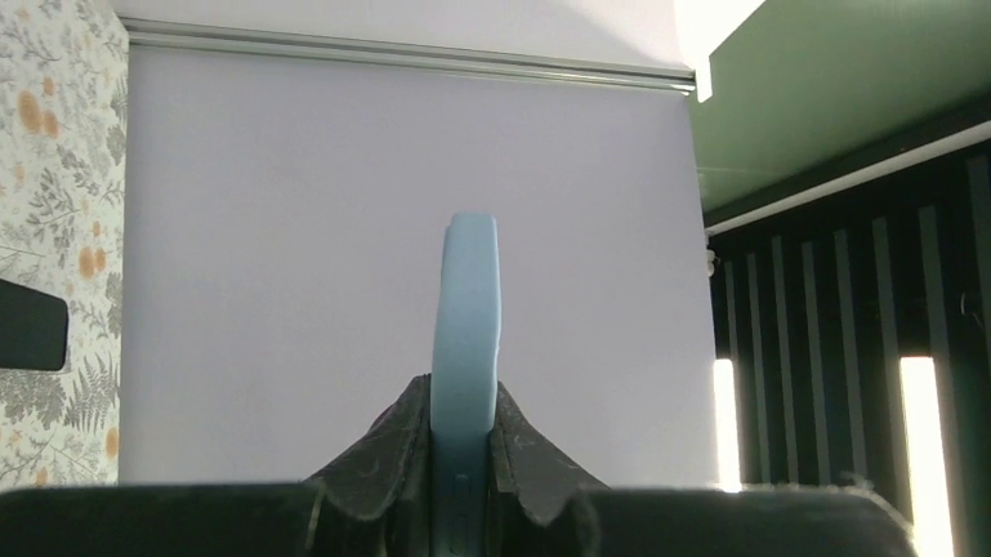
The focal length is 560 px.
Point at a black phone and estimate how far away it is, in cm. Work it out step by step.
Position in the image: (13, 319)
Endpoints: (9, 368), (16, 283)
Size in pixels = √((16 − 9)² + (368 − 283)²) = 85 px
Real size ≈ 7.6 cm
Depth = focal length × real size / size in pixels = 560 × 7.6 / 85 = 50.1 cm
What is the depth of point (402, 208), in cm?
89.0
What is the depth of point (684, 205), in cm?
98.9
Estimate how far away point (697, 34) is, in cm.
90.4
